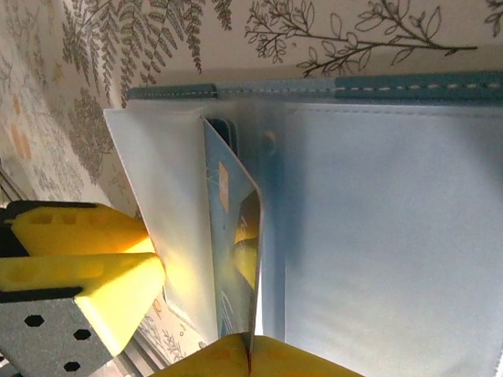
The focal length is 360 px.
How far are the tips of the gripper jaws from the holder at (388, 228), in inches? Number only.
Answer: 1.9
Quick one: fingertip distance to the teal-blue credit card at (235, 237), in inches? Number only.
Answer: 1.3
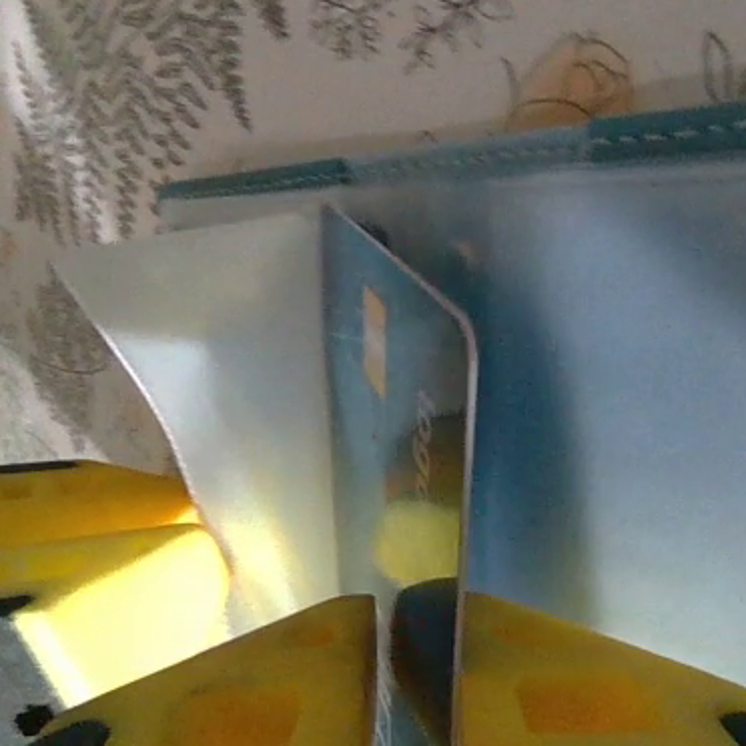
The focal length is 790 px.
How far are the tips of the gripper jaws from the blue card at (406, 438), in inches? Number only.
Answer: 0.9
